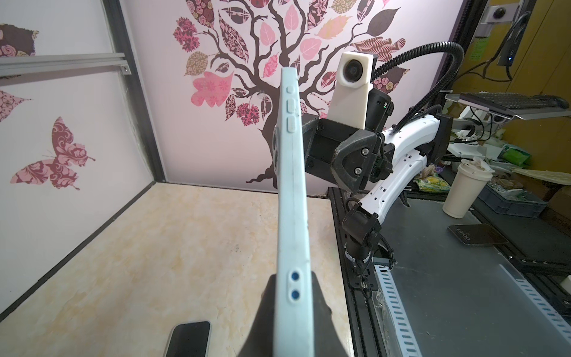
> What's the depth of the point at [190, 102] in this frame? (Unit: inches)
About 30.2 inches.
> How far into the scene is the point at [61, 111], counting from the camera? (Unit: inches)
About 21.5 inches.
> At what distance from the camera does the point at [139, 145] appear? (Unit: inches)
About 32.1 inches.
> Compute the norm of the vector from the point at [443, 261] to the point at [405, 293]. (Unit: inches)
About 7.4 inches.
> Give me the range from the camera to the point at [443, 261]. (Unit: inches)
About 23.1 inches.
> What is the range offset of the point at [57, 164] behind the point at [365, 322]? (Unit: inches)
About 3.9 inches.
> What's the 3D distance the point at [139, 145] to the point at [365, 322]? (Unit: inches)
About 37.1 inches.
> What depth does the camera see the point at [405, 293] at? (Unit: inches)
About 19.8 inches.
